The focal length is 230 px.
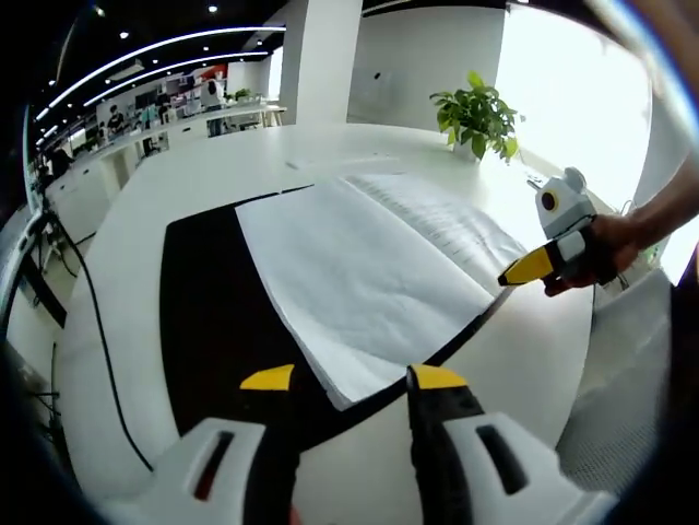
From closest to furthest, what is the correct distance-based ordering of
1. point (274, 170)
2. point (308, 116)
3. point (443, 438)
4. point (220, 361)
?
point (443, 438)
point (220, 361)
point (274, 170)
point (308, 116)

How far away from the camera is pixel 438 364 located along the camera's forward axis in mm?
160

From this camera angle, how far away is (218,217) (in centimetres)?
27.7

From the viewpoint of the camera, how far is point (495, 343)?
0.176 metres

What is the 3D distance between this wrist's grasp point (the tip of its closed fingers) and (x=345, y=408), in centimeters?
4.1

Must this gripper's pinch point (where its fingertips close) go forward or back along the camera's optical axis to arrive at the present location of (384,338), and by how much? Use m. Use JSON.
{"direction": "forward", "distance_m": 0.056}

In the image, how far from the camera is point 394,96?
2.514m

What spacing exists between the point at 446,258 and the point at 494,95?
88.6 centimetres

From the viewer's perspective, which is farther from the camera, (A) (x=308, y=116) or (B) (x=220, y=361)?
(A) (x=308, y=116)

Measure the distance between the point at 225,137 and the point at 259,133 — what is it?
14.4cm

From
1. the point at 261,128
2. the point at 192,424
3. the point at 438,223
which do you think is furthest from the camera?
the point at 261,128

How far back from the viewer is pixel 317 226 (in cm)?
27.3

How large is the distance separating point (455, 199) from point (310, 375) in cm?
38.6

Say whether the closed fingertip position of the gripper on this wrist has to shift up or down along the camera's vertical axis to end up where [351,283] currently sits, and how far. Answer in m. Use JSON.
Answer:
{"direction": "up", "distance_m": 0.039}

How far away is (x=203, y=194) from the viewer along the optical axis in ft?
1.077

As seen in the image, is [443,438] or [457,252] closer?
[443,438]

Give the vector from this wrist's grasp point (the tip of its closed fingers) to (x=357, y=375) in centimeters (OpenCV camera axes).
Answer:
(0.0, 2.0, 3.2)

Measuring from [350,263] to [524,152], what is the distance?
2.504 m

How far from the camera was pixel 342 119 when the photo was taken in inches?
105.61

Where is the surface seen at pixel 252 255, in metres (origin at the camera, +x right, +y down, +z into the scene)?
(-0.106, -0.008, 0.228)

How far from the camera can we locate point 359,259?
0.235 meters

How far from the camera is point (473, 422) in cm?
5.2

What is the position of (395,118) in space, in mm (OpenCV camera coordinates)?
(589, -1966, 2678)

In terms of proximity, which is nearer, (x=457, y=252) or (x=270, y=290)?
(x=270, y=290)

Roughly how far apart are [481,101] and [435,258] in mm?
826

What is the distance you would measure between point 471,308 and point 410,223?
0.140m

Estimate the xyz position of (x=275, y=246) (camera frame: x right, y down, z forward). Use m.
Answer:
(-0.084, -0.017, 0.241)
